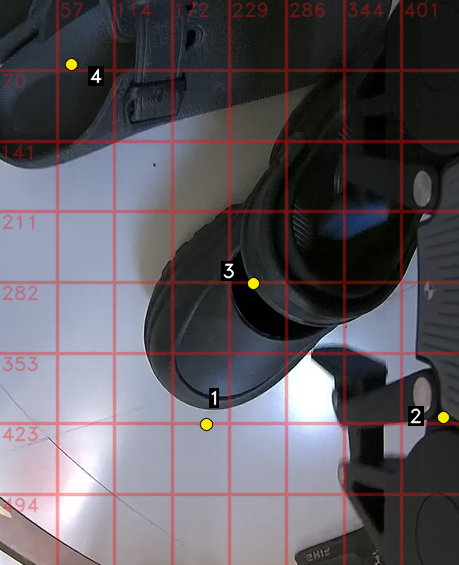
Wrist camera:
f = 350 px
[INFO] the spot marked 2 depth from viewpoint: 51 mm.
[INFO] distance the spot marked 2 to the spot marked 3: 101 mm.
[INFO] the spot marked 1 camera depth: 337 mm.
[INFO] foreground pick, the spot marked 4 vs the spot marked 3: The spot marked 3.
